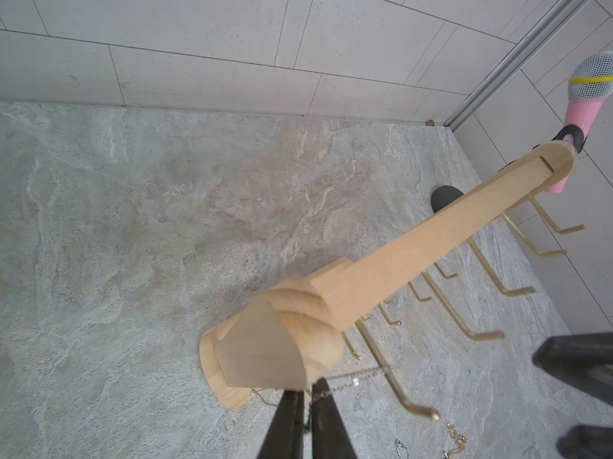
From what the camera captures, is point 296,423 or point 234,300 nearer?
point 296,423

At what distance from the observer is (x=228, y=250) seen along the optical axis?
34.8cm

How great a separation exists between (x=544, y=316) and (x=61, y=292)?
798mm

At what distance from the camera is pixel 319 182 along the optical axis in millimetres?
455

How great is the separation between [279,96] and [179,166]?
0.753ft

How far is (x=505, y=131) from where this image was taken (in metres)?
0.626

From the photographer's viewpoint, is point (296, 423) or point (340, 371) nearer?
point (296, 423)

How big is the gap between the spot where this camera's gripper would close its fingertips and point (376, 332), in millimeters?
311

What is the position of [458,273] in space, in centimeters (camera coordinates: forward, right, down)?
(47.5, 28.4, 7.9)

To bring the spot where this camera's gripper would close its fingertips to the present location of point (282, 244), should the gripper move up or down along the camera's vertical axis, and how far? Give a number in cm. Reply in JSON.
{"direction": "up", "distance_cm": 3.3}

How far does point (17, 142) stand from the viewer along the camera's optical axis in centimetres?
31.7

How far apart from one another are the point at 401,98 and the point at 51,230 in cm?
64.8

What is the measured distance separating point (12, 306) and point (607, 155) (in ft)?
3.022

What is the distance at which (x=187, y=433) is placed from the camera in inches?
9.95

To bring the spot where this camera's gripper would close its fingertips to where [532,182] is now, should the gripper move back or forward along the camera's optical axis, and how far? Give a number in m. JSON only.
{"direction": "forward", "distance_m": 0.064}

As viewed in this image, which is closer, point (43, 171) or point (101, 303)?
point (101, 303)

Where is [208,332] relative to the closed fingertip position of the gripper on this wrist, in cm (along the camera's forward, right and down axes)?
(19.8, -11.3, 5.6)

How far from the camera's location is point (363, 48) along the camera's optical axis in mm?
471

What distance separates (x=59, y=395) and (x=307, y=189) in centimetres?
37.1

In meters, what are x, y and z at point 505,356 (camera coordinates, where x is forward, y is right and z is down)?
(0.439, 0.348, 0.209)

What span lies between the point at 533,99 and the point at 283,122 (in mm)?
559

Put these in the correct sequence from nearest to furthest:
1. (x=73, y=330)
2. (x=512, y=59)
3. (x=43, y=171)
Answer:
(x=73, y=330), (x=43, y=171), (x=512, y=59)

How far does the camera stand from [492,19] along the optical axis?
505 mm

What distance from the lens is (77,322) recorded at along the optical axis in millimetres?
261

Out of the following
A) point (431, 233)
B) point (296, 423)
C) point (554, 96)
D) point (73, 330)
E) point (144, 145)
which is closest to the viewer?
point (296, 423)

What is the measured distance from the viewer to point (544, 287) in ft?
1.954

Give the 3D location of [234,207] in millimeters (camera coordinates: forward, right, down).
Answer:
(378, -106, -29)
